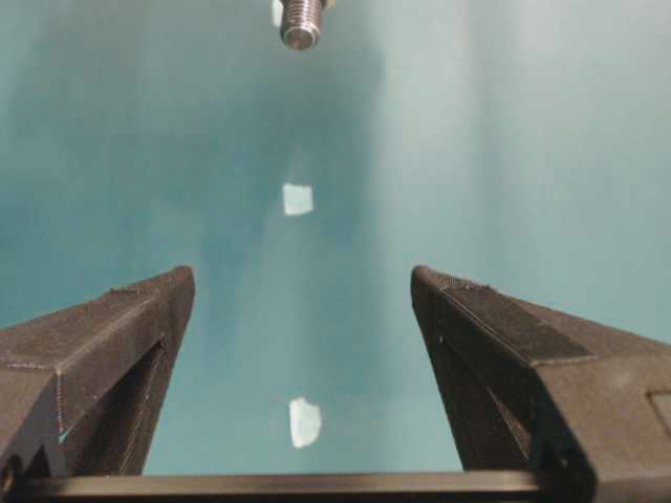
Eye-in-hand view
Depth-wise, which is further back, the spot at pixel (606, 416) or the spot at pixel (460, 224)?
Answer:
The spot at pixel (460, 224).
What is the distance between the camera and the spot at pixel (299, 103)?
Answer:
25.4 centimeters.
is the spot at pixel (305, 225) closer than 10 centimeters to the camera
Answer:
No.
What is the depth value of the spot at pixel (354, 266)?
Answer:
23.2 centimeters.
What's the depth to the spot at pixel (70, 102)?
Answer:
25.2 centimeters.
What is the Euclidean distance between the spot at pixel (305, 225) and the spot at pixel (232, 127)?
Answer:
4.8 centimeters.
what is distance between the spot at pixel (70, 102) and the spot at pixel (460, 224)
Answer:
15.3 centimeters.
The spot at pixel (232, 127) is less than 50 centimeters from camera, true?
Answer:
Yes.
